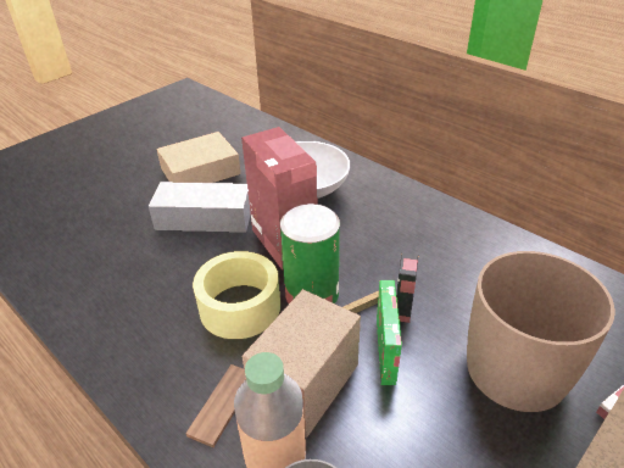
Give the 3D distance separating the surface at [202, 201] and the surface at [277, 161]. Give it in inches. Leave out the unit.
6.8
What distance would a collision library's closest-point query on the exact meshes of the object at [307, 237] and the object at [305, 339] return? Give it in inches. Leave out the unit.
1.4
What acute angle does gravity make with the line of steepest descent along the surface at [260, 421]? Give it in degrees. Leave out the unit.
28
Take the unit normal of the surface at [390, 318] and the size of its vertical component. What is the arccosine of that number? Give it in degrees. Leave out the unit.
1
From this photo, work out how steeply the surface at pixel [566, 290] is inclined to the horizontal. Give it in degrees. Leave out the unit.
88
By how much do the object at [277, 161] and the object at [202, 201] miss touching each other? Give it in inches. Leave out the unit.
0.3
